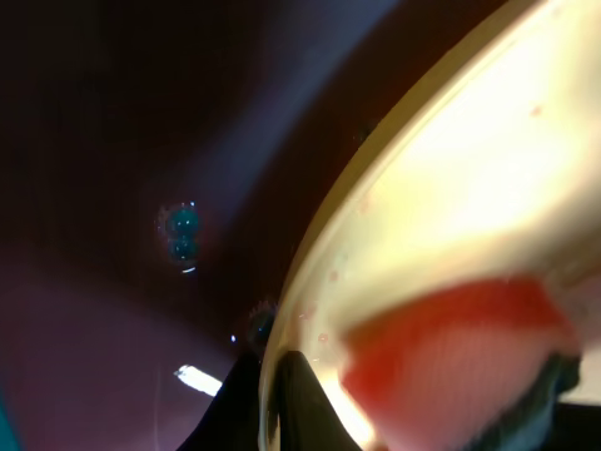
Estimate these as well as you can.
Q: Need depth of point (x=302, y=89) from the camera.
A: Depth: 6.5 cm.
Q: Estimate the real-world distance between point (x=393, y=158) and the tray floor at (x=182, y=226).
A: Approximately 4.6 cm.
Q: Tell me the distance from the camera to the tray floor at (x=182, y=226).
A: 7.5 cm from the camera.
